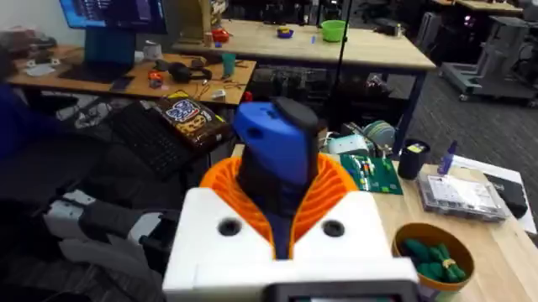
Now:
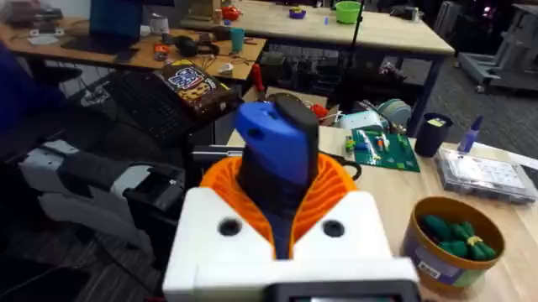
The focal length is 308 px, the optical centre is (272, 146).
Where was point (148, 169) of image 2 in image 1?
[159, 216]
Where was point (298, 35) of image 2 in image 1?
[286, 55]
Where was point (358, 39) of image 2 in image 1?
[344, 59]
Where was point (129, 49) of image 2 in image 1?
[124, 77]
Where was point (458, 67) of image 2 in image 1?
[442, 77]
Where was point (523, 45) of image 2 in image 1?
[501, 55]
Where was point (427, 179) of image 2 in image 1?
[409, 201]
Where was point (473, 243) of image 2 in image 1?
[447, 266]
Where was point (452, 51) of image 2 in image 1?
[434, 66]
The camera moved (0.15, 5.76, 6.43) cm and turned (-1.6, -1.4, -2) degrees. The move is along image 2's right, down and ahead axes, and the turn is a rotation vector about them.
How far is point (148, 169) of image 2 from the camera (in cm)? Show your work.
Match in image 1: (159, 216)
Lens distortion: small
With the camera's turn undone = (159, 216) rotated by (1.6, 1.4, 2) degrees = (166, 203)
Shift in y = 203 - 169 = 34 px
Pixels from centre = 203 - 146 = 57 px
Depth = (focal length · move down - pixels from centre · move ahead) / shift = (308 · 5.76 - 57 · 6.43) / 34 = (1774.08 - 366.51) / 34 = 1407.57 / 34 = 41.4 cm
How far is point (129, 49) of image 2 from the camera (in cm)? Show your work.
Match in image 1: (124, 77)
Lens distortion: small
With the camera's turn undone = (124, 77) rotated by (1.6, 1.4, 2) degrees = (135, 64)
Shift in y = 64 - 49 = 15 px
Pixels from centre = 64 - 146 = -82 px
Depth = (focal length · move down - pixels from centre · move ahead) / shift = (308 · 5.76 - (-82) · 6.43) / 15 = (1774.08 - (-527.26)) / 15 = 2301.34 / 15 = 153.4 cm
